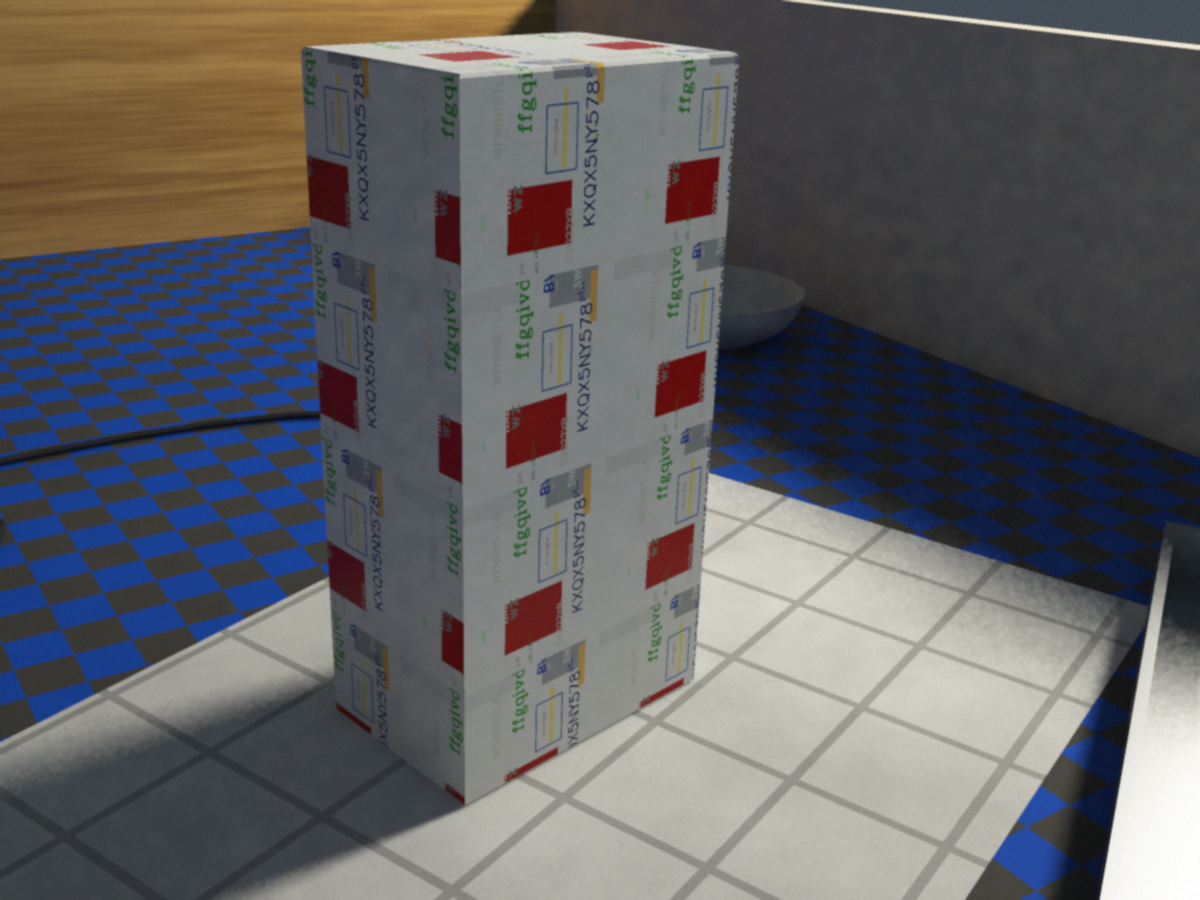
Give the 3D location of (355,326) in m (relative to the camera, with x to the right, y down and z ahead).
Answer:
(-0.059, -0.030, 0.312)

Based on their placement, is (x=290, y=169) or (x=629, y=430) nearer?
(x=629, y=430)

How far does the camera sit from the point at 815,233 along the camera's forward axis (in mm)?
764

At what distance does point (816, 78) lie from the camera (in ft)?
2.425

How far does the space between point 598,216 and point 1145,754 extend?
0.213 metres

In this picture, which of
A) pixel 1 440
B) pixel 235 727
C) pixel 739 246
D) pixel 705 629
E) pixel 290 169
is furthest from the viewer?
pixel 290 169

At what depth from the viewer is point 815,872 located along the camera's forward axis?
31.4 centimetres

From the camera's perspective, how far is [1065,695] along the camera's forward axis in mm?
390

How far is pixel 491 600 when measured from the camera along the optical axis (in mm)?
316

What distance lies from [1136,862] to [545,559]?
0.163m

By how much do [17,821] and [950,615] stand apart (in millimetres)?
286

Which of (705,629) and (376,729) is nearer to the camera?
(376,729)

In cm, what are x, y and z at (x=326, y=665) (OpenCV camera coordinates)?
(-8.2, 6.5, 39.1)

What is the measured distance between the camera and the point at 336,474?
0.336m

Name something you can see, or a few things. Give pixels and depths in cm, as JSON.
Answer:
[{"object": "box", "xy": [514, 381], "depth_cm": 29.9}]

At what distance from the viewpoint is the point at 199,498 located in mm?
496

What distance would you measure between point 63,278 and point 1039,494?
0.562 metres

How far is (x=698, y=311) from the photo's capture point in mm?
339
